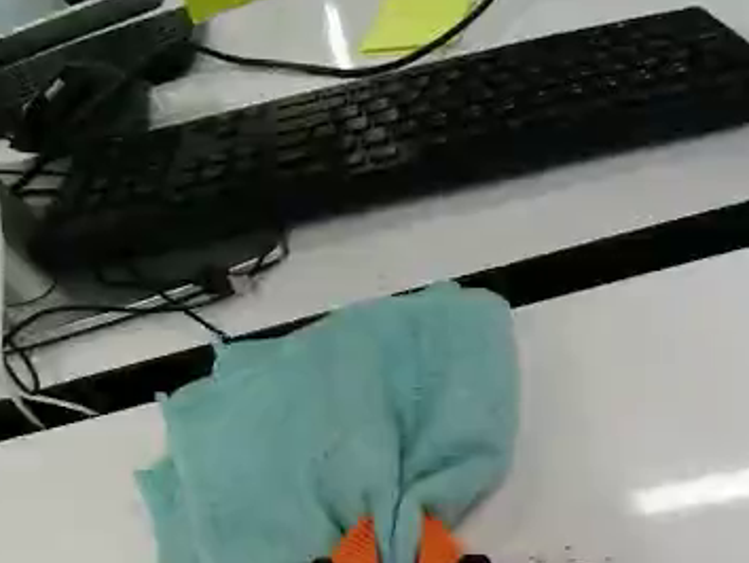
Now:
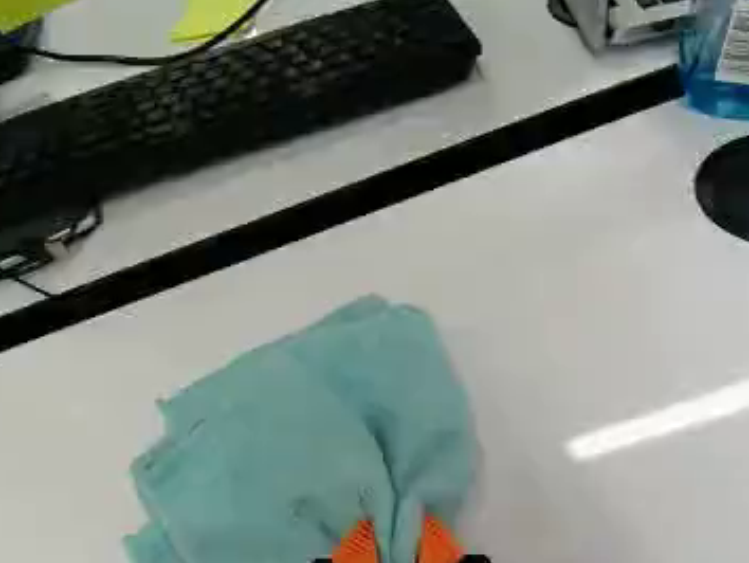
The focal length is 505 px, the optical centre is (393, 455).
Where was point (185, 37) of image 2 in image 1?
[379, 48]
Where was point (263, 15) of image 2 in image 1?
[473, 30]
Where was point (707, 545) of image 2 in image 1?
out of view
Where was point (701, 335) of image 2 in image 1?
out of view
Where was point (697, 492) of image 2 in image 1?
out of view
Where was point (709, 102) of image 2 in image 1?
out of view
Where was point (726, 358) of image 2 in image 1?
out of view
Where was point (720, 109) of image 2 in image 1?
out of view
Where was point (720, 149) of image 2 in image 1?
out of view
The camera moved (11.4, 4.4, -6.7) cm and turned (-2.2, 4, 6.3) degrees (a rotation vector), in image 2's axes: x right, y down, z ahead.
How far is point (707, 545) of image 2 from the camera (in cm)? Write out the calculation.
Same point in image 1: out of view, so can't triangulate
Depth ~ 21.1 cm
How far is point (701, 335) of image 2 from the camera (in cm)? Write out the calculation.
Same point in image 1: out of view, so can't triangulate
Depth ~ 25.0 cm
